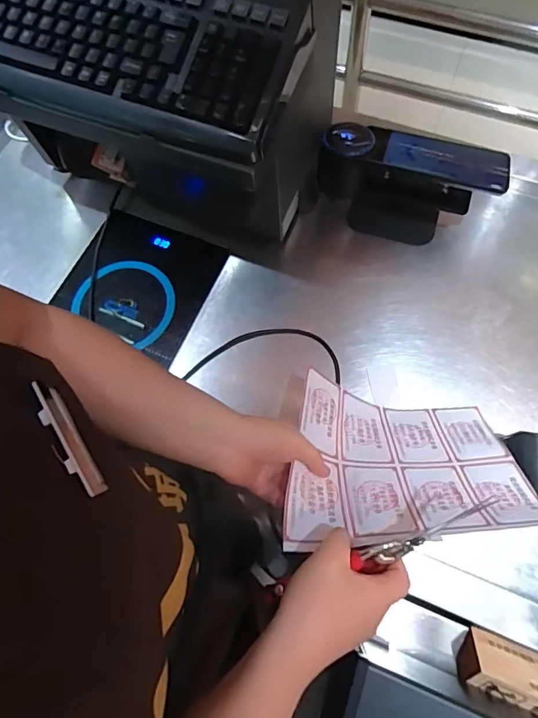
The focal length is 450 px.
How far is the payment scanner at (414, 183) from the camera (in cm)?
62.8
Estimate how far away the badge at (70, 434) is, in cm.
24.9
